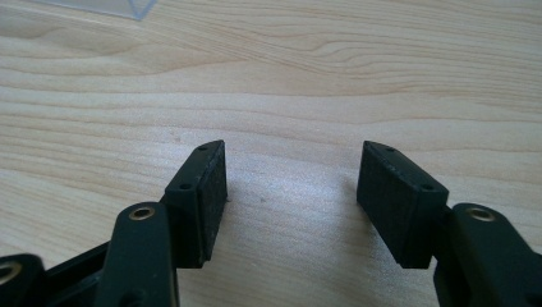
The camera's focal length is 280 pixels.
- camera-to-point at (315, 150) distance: 12.0 cm
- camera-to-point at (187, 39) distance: 15.2 cm
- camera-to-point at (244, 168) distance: 11.5 cm
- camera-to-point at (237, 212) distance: 10.6 cm
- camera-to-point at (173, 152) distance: 11.8 cm
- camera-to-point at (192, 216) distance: 6.7 cm
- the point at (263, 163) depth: 11.6 cm
